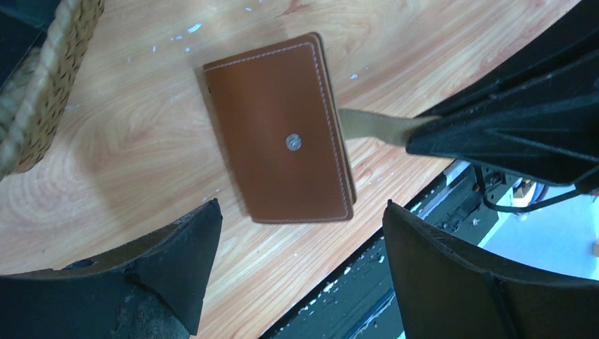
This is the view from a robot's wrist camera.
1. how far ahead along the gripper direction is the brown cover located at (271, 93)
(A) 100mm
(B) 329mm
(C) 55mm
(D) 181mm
C
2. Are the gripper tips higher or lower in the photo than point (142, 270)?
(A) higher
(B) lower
A
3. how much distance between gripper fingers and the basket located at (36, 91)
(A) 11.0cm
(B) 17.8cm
A
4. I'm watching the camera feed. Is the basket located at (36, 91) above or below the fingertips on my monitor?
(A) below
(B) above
B
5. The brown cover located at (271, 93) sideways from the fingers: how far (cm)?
Left by 1.7cm
